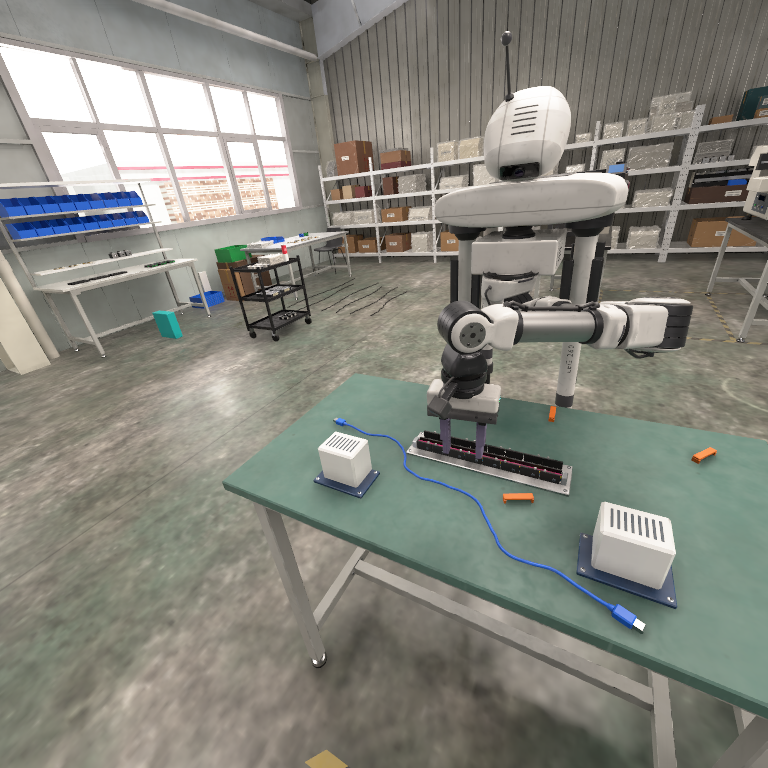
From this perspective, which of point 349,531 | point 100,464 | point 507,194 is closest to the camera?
point 349,531

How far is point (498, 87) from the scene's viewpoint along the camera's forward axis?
6027mm

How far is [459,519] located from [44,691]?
5.319 feet

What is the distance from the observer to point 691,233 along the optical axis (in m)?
5.443

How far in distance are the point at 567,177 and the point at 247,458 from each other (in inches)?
84.46

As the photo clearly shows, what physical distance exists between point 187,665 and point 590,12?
8.189 m

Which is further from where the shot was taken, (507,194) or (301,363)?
(301,363)

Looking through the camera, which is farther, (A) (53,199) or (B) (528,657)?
(A) (53,199)

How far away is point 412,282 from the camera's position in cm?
595.3

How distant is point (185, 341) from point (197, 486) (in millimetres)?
2903

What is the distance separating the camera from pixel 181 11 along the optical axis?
15.930ft

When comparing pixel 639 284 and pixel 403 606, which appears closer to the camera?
pixel 403 606

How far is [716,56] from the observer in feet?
15.776

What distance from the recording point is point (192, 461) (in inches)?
90.73

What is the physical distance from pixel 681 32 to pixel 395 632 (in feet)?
25.157

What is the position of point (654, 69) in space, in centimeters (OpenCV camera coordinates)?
(378.6, -440.2, 510.3)

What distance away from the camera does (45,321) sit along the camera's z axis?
4.387 meters

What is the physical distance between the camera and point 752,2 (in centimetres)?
448.5

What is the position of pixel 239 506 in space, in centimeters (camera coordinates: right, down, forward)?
(-76.2, 64.6, 192.2)

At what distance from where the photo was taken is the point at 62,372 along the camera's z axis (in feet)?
12.815

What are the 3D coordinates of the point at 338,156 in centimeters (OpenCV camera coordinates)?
(-89.4, -447.2, 716.7)

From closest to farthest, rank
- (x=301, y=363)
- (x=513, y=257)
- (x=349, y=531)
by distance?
(x=349, y=531) < (x=513, y=257) < (x=301, y=363)

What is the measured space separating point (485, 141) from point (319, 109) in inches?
337.37
